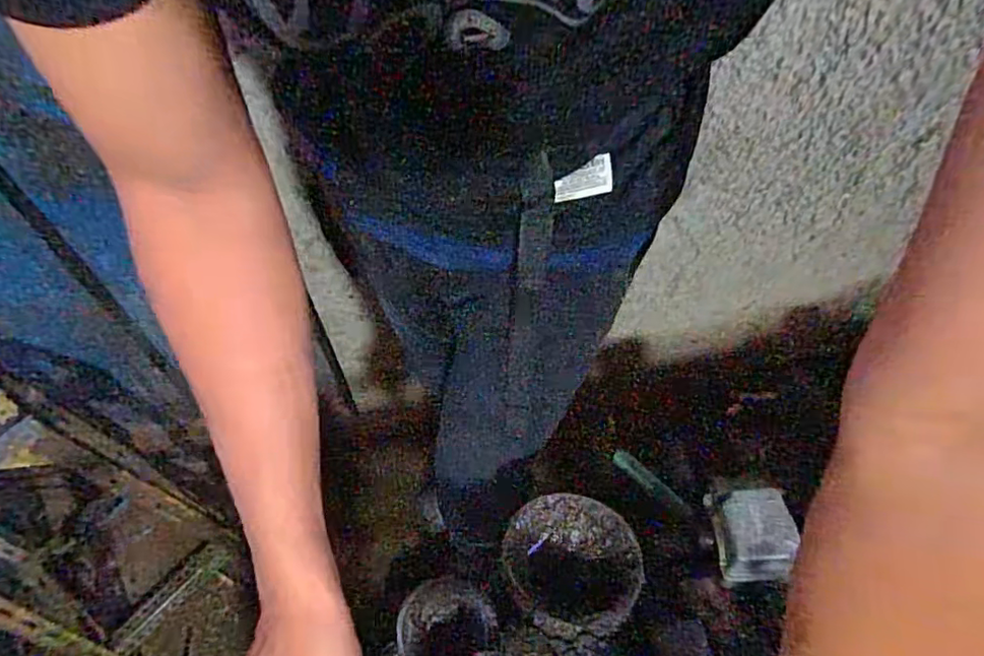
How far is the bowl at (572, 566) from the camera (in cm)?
50.8
